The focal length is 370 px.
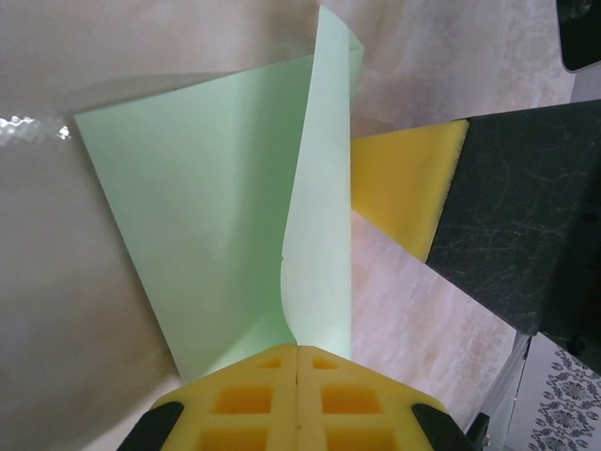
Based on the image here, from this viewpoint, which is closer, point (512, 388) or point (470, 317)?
point (470, 317)

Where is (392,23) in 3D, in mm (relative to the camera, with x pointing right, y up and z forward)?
(32, 68, 121)

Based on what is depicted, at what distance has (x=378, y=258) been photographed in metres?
0.154

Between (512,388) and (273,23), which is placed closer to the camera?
(273,23)

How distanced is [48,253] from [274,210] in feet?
0.172

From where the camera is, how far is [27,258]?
0.207 feet

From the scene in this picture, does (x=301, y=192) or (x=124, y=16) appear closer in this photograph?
(x=124, y=16)

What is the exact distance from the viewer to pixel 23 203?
61mm

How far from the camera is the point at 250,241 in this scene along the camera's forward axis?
0.096m

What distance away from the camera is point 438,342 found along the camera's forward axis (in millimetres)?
240

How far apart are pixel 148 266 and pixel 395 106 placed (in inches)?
4.05

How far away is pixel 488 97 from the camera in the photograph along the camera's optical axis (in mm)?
200

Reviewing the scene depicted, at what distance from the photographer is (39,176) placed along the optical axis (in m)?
0.061

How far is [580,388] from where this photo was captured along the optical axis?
549 mm

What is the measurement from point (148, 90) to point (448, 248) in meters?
0.068

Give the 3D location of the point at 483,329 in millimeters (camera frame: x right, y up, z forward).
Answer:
(166, -89, 324)

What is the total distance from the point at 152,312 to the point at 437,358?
0.218 meters
